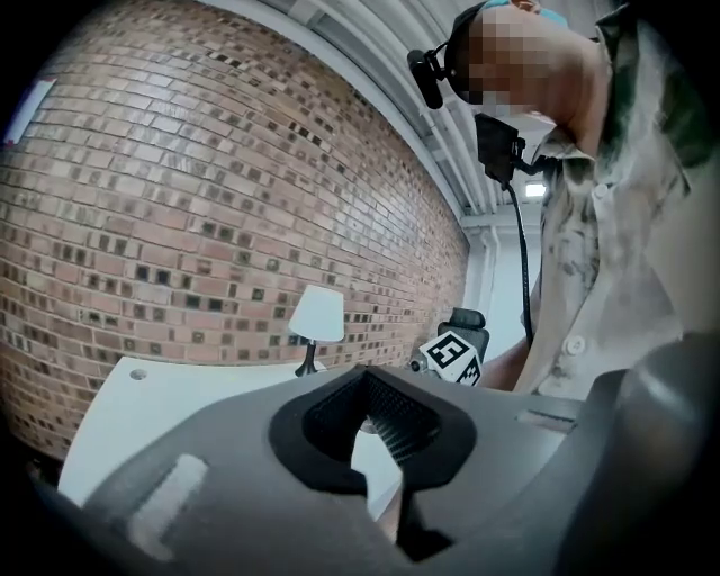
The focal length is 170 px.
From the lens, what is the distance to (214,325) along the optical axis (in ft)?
1.48

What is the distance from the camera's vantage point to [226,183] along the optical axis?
41.8 centimetres

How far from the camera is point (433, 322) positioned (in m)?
1.72

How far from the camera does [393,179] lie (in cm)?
99.8

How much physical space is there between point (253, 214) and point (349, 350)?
78.0 centimetres

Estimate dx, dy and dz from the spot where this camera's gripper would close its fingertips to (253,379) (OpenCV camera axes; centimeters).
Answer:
(-37.2, 26.4, 36.1)

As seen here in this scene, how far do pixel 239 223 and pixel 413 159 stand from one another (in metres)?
1.34

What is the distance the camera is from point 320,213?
2.240 feet

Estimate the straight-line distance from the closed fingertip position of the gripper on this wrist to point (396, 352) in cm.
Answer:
125.7

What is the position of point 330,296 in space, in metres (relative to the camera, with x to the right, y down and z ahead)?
(-0.116, 0.040, 0.606)

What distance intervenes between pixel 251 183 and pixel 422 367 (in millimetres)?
711

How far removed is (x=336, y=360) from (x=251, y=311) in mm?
503

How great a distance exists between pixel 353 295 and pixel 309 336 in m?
0.39

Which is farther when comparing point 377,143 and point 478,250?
point 478,250

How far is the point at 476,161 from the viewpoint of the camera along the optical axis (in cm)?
121.6

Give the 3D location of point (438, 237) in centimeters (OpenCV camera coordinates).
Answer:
(75.6, -47.4, 157.8)

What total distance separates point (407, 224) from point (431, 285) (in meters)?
0.68

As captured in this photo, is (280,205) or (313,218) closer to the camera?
(280,205)

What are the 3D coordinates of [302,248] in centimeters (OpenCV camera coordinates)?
(-24.0, -14.9, 64.8)

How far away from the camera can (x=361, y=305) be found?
923 millimetres

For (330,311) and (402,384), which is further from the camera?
(330,311)

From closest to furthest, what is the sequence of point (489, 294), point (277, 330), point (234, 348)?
point (234, 348) < point (277, 330) < point (489, 294)

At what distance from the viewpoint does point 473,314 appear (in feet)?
4.26

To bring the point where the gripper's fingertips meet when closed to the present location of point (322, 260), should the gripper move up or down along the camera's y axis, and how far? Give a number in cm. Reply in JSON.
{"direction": "up", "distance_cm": 16.2}

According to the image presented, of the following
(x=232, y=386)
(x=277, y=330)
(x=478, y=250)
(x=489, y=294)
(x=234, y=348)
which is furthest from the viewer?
(x=478, y=250)

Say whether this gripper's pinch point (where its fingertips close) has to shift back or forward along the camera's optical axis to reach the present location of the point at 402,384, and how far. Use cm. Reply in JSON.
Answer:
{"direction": "back", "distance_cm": 2.3}

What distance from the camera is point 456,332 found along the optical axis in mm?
1289
